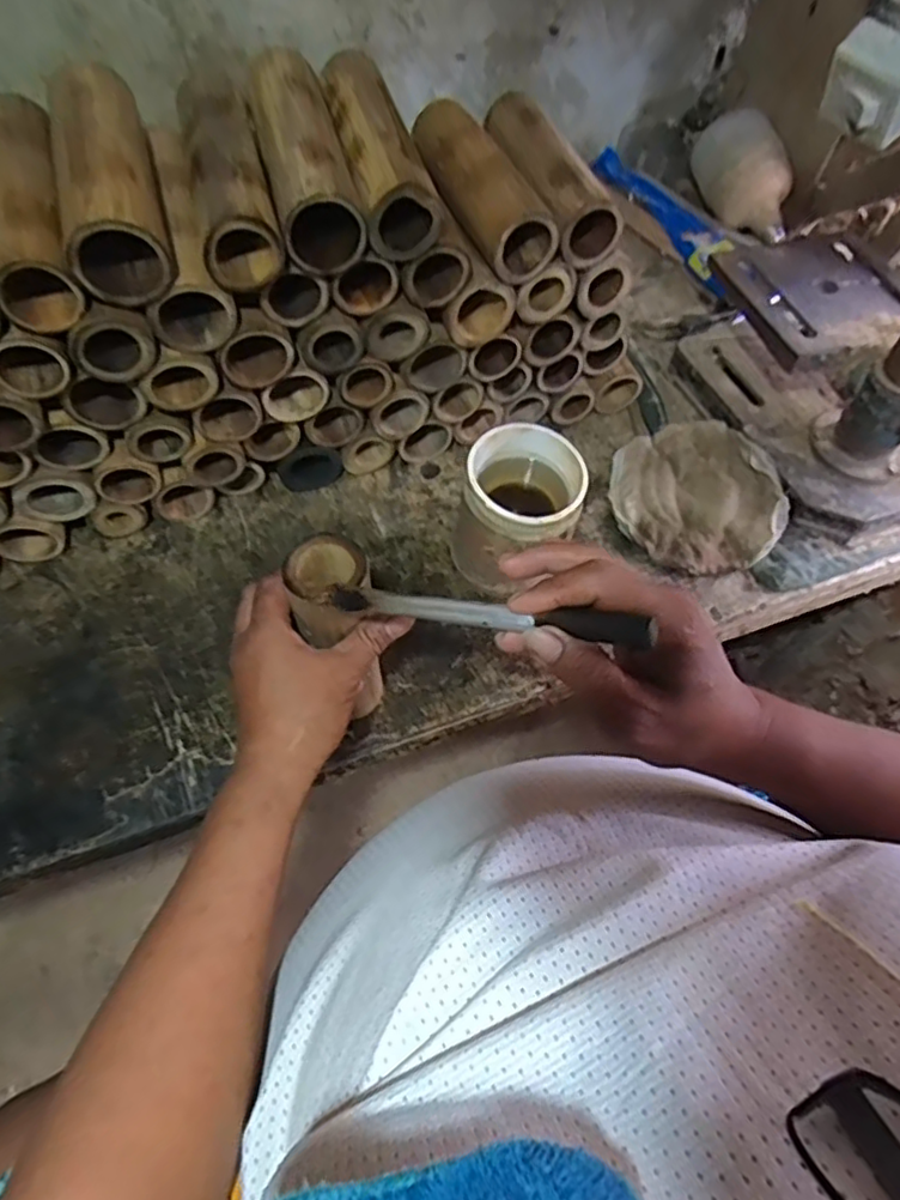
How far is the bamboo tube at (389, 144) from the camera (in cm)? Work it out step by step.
Edges: (348, 50), (414, 260)
True size ≈ 15.9 cm
Size in pixels = sqrt((414 - 348)^2 + (260 - 50)^2) = 220 px
Focal length ≈ 710 px
Distance = focal length * true size / size in pixels = 710 * 15.9 / 220 = 51.3 cm
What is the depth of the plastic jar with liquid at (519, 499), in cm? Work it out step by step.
Edges: (504, 424), (504, 597)
True size ≈ 14.6 cm
Size in pixels = 597 - 424 = 173 px
Distance = focal length * true size / size in pixels = 710 * 14.6 / 173 = 59.9 cm
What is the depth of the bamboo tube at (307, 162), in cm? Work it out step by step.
Edges: (271, 48), (335, 275)
True size ≈ 16.5 cm
Size in pixels = sqrt((335 - 271)^2 + (275 - 48)^2) = 236 px
Distance = focal length * true size / size in pixels = 710 * 16.5 / 236 = 49.6 cm
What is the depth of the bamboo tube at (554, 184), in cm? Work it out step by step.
Edges: (505, 93), (605, 258)
True size ≈ 15.9 cm
Size in pixels = sqrt((605 - 505)^2 + (258 - 93)^2) = 193 px
Distance = focal length * true size / size in pixels = 710 * 15.9 / 193 = 58.5 cm
